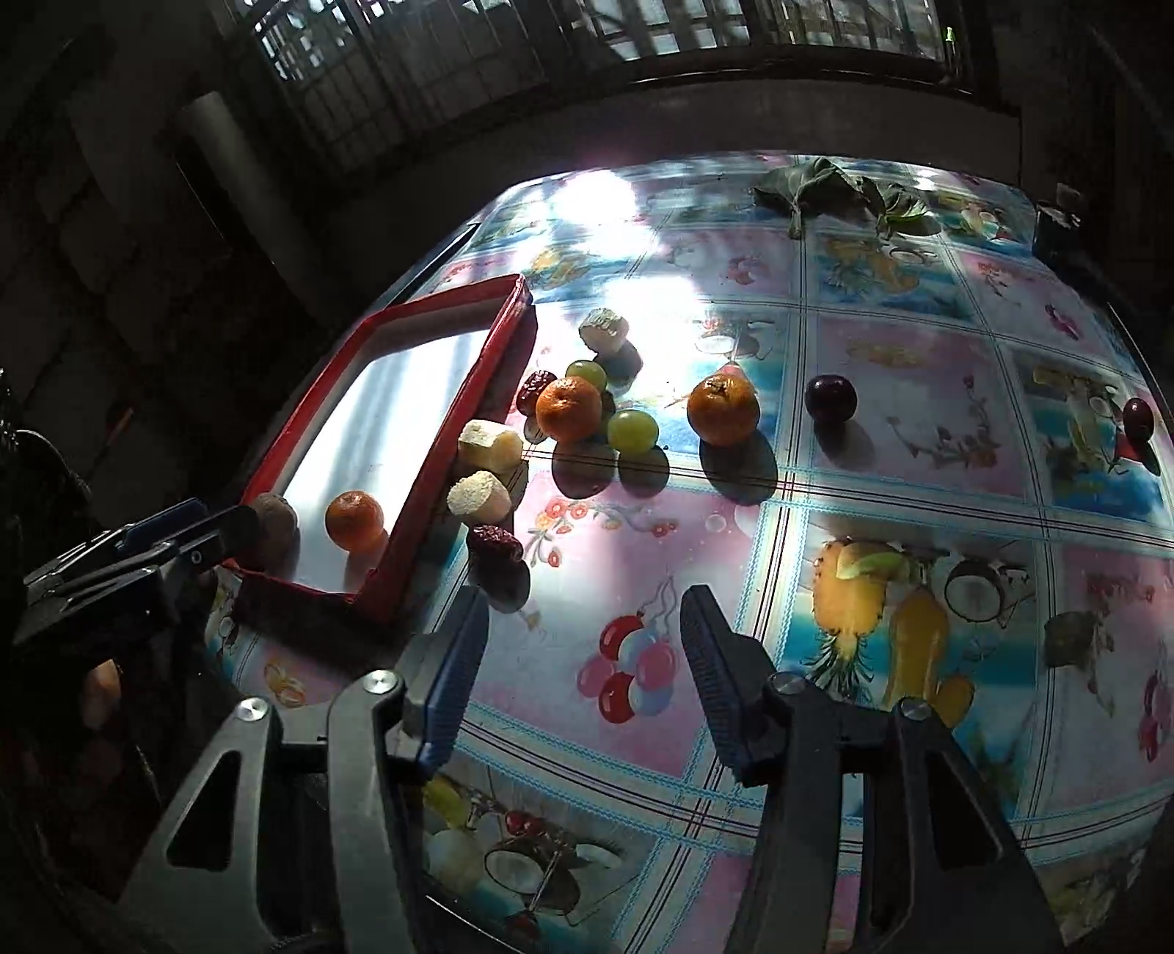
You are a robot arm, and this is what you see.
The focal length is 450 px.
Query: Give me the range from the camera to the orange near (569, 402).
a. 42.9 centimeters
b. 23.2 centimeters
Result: b
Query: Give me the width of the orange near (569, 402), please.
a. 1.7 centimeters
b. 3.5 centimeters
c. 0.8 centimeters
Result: b
